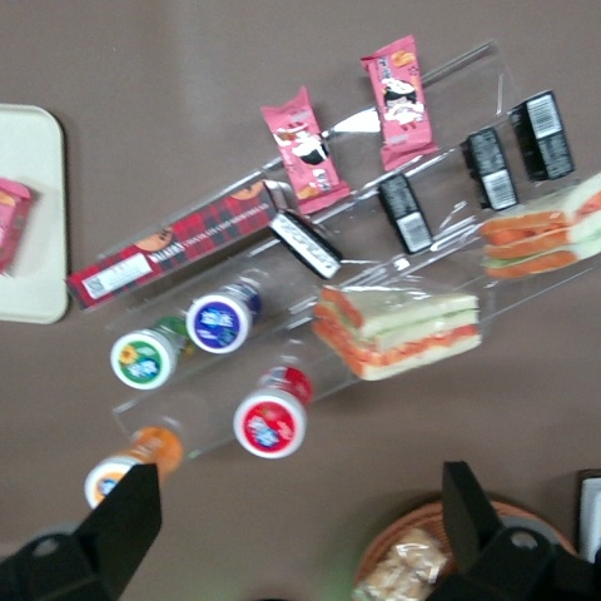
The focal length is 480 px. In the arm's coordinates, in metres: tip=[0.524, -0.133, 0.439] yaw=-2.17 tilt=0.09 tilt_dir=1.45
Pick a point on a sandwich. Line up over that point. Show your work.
Sandwich: at (546, 234)
Where the gripper would land: (347, 323)
Offset right in the image ≈ 0.144 m
Offset up in the image ≈ 0.064 m
Image right, in the arm's axes = (cos(yaw), sin(yaw)) = (cos(-2.17), sin(-2.17)) = (-0.564, -0.826)
Image up, in the arm's axes = (-sin(yaw), cos(yaw)) = (0.826, -0.564)
Move = offset right · image right + offset up · image up = 0.144 · (-0.564, -0.826) + 0.064 · (0.826, -0.564) = (-0.028, -0.155) m
New position = tip + move = (0.524, -0.133) + (-0.028, -0.155) = (0.496, -0.288) m
Length of the move = √((-0.028)² + (-0.155)²) = 0.158 m
Lined up before moving (within 0.02 m)? 0.158 ≥ 0.02, so no
